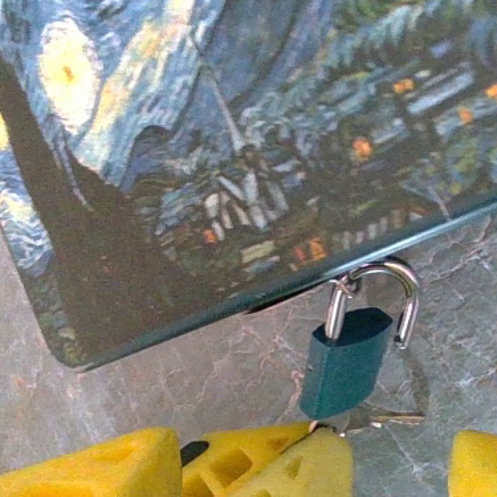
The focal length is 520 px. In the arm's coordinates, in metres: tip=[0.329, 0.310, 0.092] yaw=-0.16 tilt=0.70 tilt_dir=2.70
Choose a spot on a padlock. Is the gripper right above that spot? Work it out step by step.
Padlock: at (346, 359)
Spot straight below the gripper: (477, 328)
Gap right in the picture ≈ -0.016 m
Gap up in the picture ≈ 0.000 m
Picture right, in the arm's axes = (cos(yaw), sin(yaw)) = (cos(-0.16), sin(-0.16)) = (0.987, -0.159)
Picture up, in the arm's axes = (-sin(yaw), cos(yaw)) = (0.159, 0.987)
Move = gap right · picture right + gap up · picture up = -0.016 · (0.987, -0.159) + 0.000 · (0.159, 0.987) = (-0.016, 0.003) m
New position = tip + move = (0.329, 0.310) + (-0.016, 0.003) = (0.313, 0.313) m
Distance to move = √((-0.016)² + 0.003²) = 0.016 m
Lined up (within 0.02 m)? 0.016 < 0.02, so yes
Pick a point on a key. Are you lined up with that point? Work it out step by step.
Key: at (396, 414)
Spot straight below the gripper: (477, 328)
Gap right in the picture ≈ -0.024 m
Gap up in the picture ≈ -0.037 m
Picture right, in the arm's axes = (cos(yaw), sin(yaw)) = (cos(-0.16), sin(-0.16)) = (0.987, -0.159)
Picture up, in the arm's axes = (-sin(yaw), cos(yaw)) = (0.159, 0.987)
Move = gap right · picture right + gap up · picture up = -0.024 · (0.987, -0.159) + (-0.037) · (0.159, 0.987) = (-0.030, -0.033) m
New position = tip + move = (0.329, 0.310) + (-0.030, -0.033) = (0.299, 0.277) m
Distance to move = √((-0.030)² + (-0.033)²) = 0.045 m
Lined up (within 0.02 m)? 0.045 ≥ 0.02, so no
